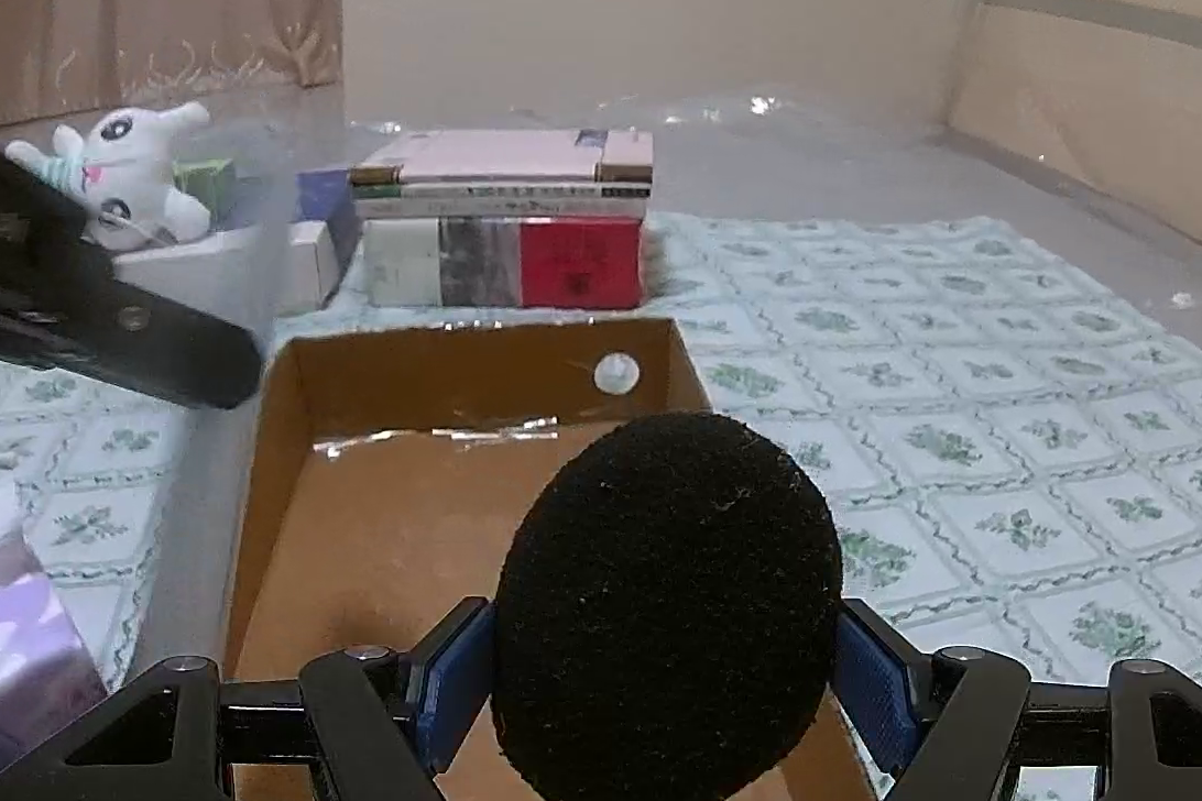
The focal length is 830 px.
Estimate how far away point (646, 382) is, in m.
0.46
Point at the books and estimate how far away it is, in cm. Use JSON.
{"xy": [506, 230], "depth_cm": 60.4}
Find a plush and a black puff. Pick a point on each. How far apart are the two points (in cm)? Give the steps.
Plush: pixel (127, 175), depth: about 52.9 cm
Black puff: pixel (666, 615), depth: about 12.6 cm
Offset in the image plane: about 47.7 cm
Depth offset = 52.9 - 12.6 = 40.3 cm
Distance = sqrt(offset in the image plane^2 + depth offset^2) = sqrt(47.7^2 + 40.3^2) = 62.4 cm
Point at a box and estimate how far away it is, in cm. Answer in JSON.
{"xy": [270, 494], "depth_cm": 35.9}
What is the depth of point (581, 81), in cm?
139.8
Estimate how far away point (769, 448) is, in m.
0.13
